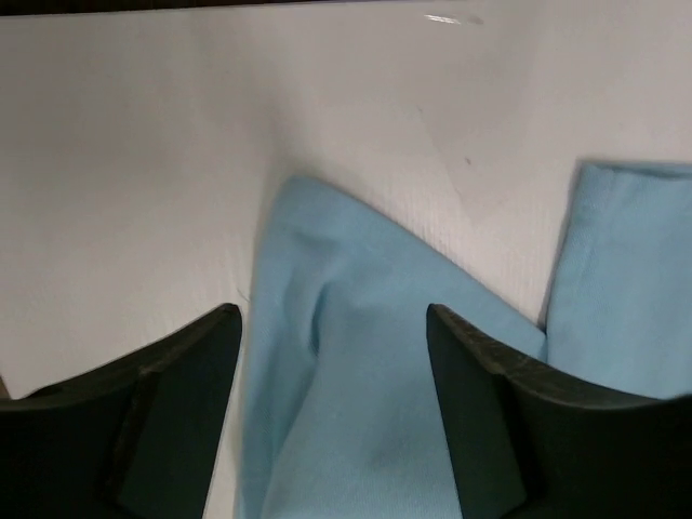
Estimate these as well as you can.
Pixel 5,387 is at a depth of 21 cm.
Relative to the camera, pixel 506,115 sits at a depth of 21 cm.
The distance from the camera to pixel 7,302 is 19 cm.
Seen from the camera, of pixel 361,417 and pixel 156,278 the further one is pixel 361,417.
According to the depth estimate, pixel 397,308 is 23 cm from the camera.
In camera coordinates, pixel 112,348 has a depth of 21 cm.
